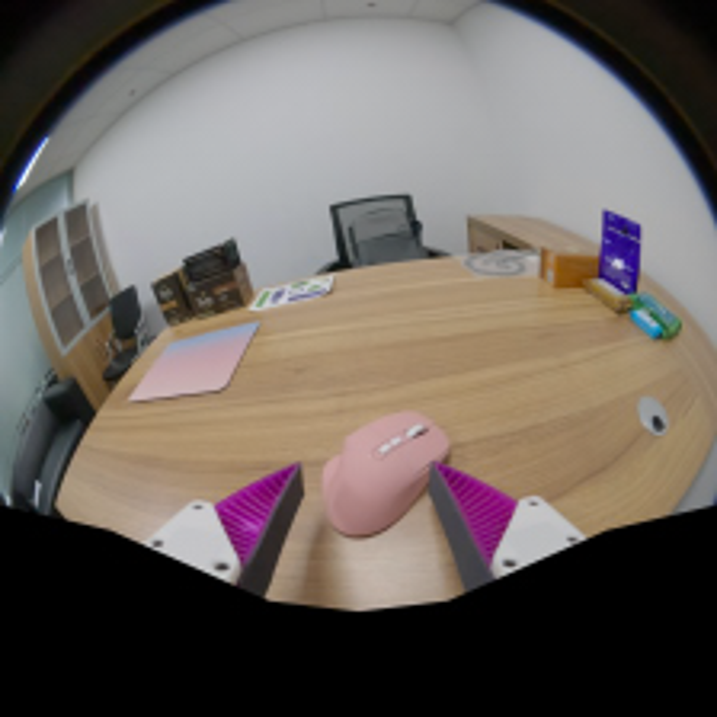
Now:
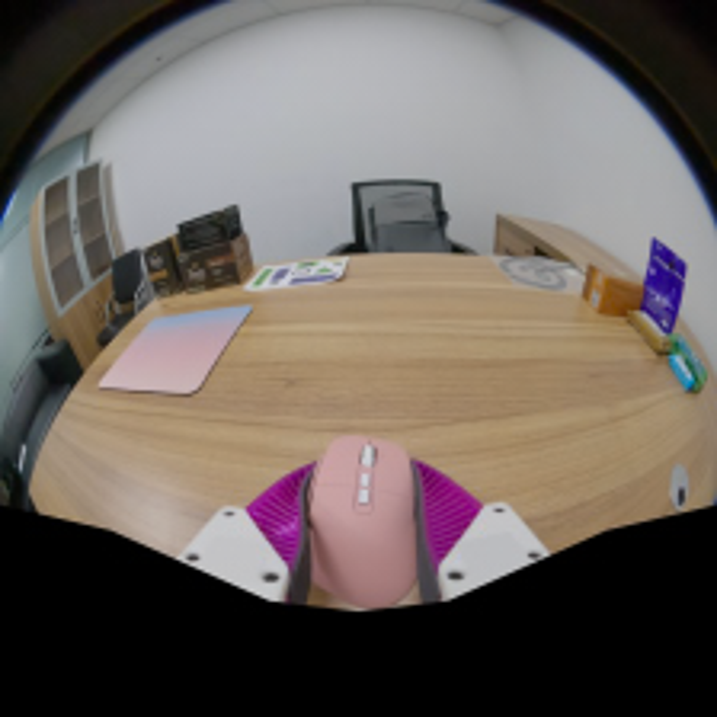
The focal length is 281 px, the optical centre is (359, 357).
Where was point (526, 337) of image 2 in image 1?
[483, 315]
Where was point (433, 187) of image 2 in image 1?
[405, 199]
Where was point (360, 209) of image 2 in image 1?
[340, 229]
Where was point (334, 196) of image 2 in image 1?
[315, 219]
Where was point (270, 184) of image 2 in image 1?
[254, 213]
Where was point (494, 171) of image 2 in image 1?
[462, 175]
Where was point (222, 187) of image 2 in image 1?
[209, 220]
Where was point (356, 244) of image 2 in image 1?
[341, 262]
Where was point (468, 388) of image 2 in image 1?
[434, 356]
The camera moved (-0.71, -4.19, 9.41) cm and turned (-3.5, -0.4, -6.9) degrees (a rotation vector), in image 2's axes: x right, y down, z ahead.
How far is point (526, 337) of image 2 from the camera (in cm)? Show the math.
Match in image 1: (483, 315)
Lens distortion: too large to triangulate
Estimated depth ≈ 32.0 cm
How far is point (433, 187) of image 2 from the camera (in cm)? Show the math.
Match in image 1: (405, 199)
Lens distortion: too large to triangulate
Estimated depth ≈ 111.8 cm
